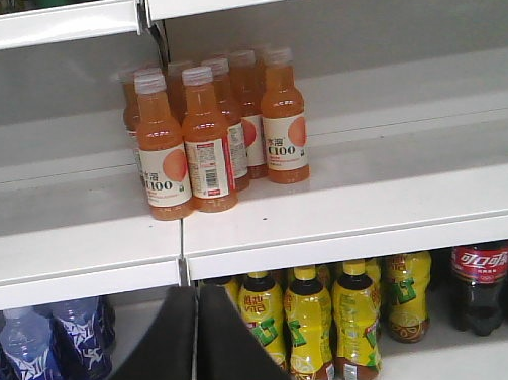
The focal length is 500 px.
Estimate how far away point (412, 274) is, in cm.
77.3
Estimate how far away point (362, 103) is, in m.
0.884
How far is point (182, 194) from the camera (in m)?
0.693
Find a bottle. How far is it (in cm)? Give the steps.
Position in the image: (306, 301)
Edges: (290, 329), (329, 327)
Apparent size = √((329 - 290)² + (329 - 327)²) = 39 px
Physical size ≈ 5.7 cm
Distance = focal length · physical size / apparent size = 500 · 5.7 / 39 = 73.1 cm
